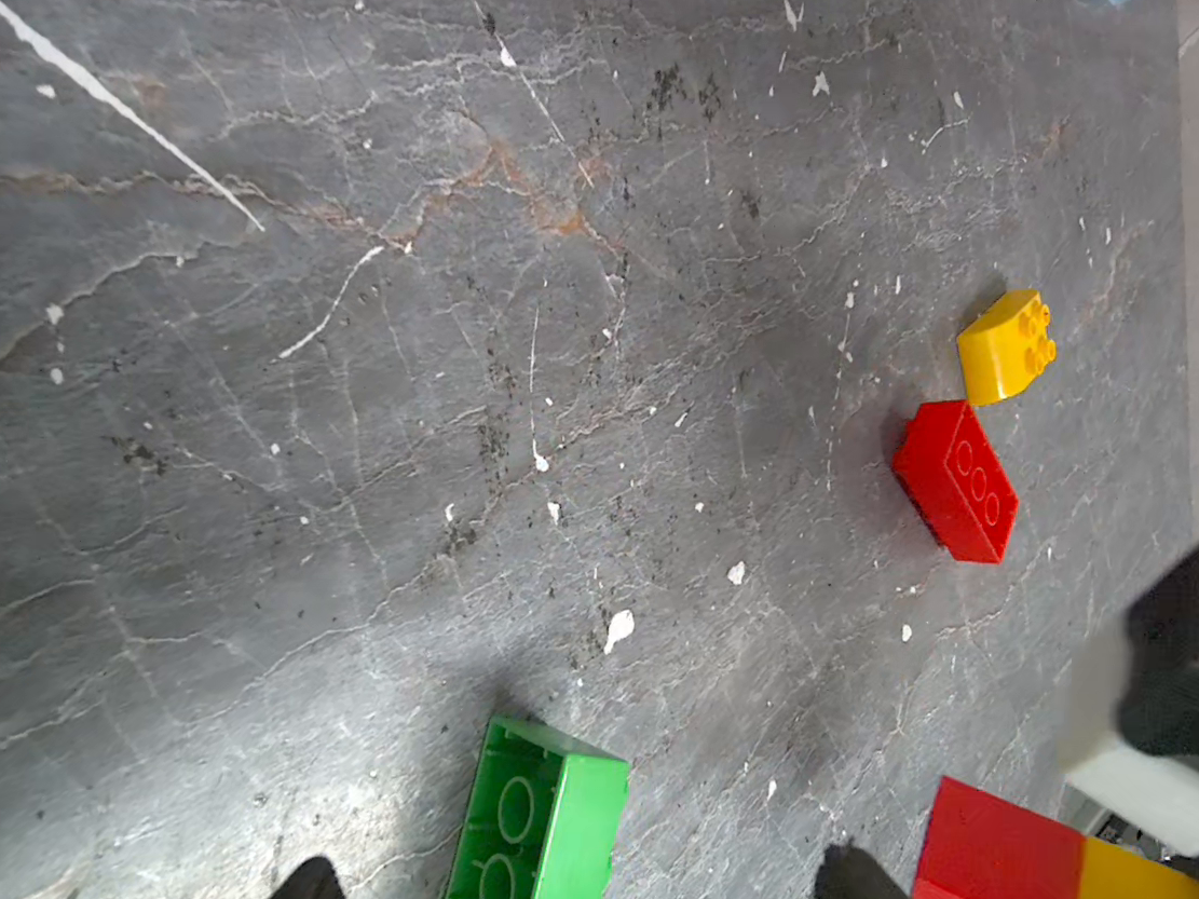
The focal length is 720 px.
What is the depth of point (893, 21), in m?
0.292
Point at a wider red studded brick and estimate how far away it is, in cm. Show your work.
Location: (951, 472)
Edge pixels: (919, 411), (996, 563)
Span in the image = √((996 − 919)² + (563 − 411)²) = 170 px
Physical span ≈ 7.0 cm
Distance from the camera = focal length × physical span / span in the image = 720 × 7.0 / 170 = 29.6 cm
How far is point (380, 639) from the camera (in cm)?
15.9
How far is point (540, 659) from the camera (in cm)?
18.5
